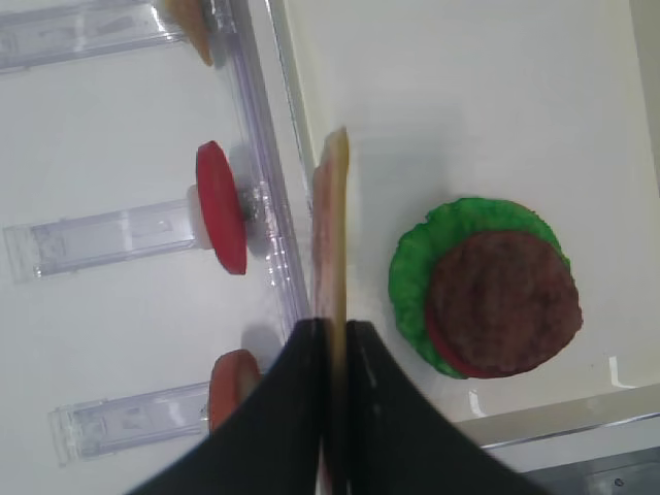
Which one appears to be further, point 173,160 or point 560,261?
point 173,160

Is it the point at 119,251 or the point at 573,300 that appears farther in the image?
the point at 119,251

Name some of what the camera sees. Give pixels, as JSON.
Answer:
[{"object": "pale orange cheese slice", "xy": [332, 221]}]

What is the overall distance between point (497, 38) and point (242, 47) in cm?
17.2

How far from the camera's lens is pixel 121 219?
343 millimetres

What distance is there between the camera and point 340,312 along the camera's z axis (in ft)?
0.332

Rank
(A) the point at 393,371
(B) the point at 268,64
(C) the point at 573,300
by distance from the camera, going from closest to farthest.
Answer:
1. (A) the point at 393,371
2. (C) the point at 573,300
3. (B) the point at 268,64

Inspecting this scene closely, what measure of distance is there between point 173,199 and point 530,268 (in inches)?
9.22

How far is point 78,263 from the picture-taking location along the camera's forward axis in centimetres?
34.4

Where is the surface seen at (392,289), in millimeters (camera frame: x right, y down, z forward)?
(40, 42, 334)

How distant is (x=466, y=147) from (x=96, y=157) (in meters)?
0.251

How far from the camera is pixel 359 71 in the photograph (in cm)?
34.5

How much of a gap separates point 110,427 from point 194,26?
26.9 cm

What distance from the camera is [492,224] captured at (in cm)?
32.8

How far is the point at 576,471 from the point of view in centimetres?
35.4

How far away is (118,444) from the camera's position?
1.145 feet

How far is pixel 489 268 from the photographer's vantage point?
30.8 centimetres

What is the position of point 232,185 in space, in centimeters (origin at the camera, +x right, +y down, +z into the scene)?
(-6.1, -2.5, 31.2)
